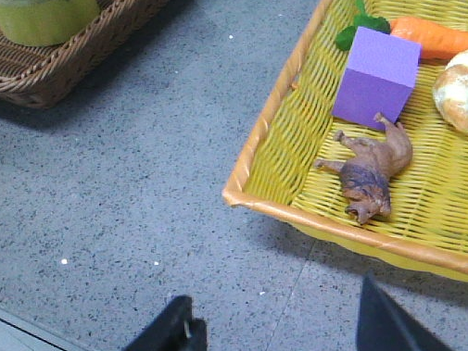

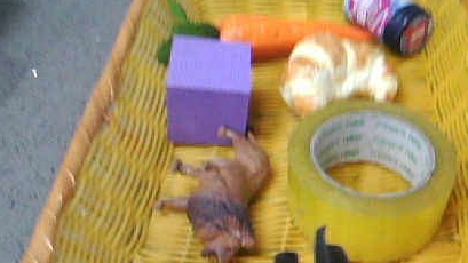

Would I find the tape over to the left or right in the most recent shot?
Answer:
Right
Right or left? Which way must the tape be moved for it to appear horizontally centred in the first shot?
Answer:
Right
